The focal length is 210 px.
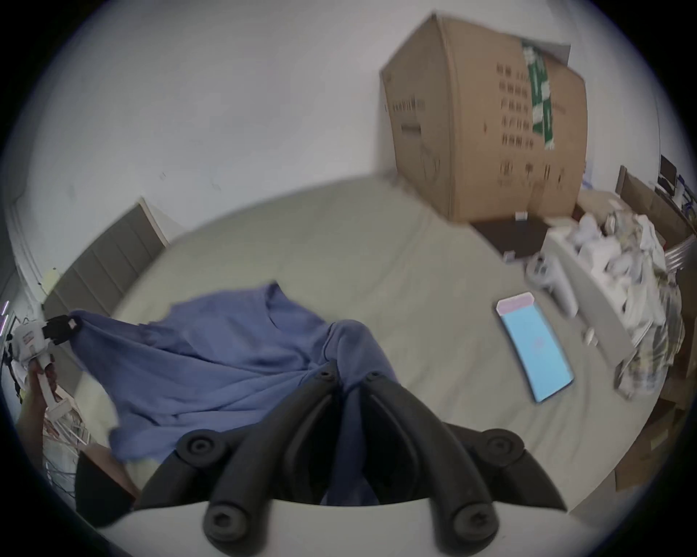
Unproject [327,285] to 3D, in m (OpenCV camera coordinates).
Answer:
(-0.037, 0.013, 0.366)

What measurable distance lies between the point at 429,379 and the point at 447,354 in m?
0.042

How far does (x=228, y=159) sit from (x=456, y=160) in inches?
39.92

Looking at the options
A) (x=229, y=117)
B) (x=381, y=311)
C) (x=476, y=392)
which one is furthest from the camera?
(x=229, y=117)

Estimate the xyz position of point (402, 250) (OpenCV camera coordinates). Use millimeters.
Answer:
(109, -58, 406)

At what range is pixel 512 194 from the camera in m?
0.384

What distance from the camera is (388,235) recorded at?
45.5 cm

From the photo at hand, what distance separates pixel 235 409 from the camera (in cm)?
19.4

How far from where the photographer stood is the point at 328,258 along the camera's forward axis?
0.431 m

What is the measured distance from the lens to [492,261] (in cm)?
33.2

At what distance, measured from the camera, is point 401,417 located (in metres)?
0.060

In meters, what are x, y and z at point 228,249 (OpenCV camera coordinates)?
(-0.388, -0.096, 0.593)

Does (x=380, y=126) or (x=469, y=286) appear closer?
(x=469, y=286)

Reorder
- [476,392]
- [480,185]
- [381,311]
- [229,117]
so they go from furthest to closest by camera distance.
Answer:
1. [229,117]
2. [480,185]
3. [381,311]
4. [476,392]

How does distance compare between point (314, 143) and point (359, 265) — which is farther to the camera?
point (314, 143)

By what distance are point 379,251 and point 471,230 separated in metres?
0.230

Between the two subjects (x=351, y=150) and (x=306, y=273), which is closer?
(x=306, y=273)

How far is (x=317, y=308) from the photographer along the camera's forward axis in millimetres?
332

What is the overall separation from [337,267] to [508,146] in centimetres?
48.4

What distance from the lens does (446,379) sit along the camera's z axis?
0.208m

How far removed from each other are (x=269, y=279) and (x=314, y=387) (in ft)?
1.212

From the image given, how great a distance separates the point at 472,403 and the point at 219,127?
127.6cm

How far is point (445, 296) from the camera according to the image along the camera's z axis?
29.8cm
